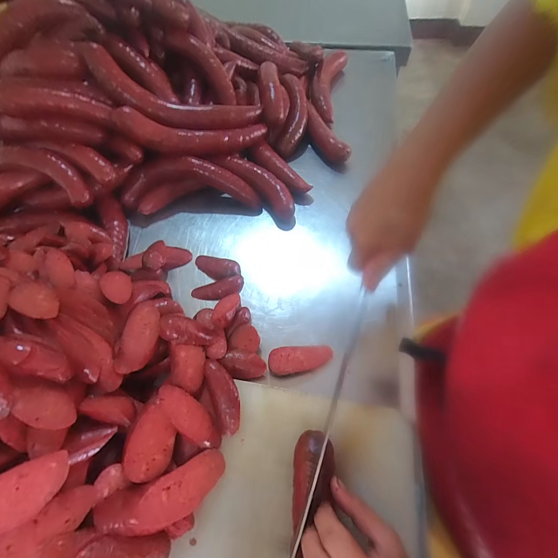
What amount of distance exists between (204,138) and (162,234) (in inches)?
7.14

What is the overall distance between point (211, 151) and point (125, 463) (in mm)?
475

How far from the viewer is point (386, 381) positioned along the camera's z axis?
41.8cm

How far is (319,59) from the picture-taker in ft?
2.363

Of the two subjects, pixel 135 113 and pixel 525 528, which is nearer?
pixel 525 528

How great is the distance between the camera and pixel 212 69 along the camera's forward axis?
0.568m

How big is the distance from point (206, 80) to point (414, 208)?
20.93 inches

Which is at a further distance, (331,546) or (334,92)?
(334,92)

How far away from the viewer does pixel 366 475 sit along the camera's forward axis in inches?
11.98

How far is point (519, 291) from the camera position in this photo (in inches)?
7.65

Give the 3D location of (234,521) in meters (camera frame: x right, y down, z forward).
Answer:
(-0.042, 0.231, 0.282)

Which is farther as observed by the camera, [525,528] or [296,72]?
[296,72]

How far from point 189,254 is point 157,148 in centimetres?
18.8

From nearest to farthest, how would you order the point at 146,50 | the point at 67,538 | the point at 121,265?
1. the point at 67,538
2. the point at 121,265
3. the point at 146,50

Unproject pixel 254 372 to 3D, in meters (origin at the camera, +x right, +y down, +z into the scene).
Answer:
(-0.030, 0.116, 0.365)

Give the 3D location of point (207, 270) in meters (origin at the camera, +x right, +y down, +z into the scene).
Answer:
(-0.111, -0.013, 0.461)

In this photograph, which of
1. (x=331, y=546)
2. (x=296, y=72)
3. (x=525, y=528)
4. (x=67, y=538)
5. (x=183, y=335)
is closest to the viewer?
(x=525, y=528)

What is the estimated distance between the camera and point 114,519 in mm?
254

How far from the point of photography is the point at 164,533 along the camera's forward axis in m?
0.261

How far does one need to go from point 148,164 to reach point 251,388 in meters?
0.407

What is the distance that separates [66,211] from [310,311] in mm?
447

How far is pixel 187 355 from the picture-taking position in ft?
1.116

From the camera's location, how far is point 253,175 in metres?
0.525
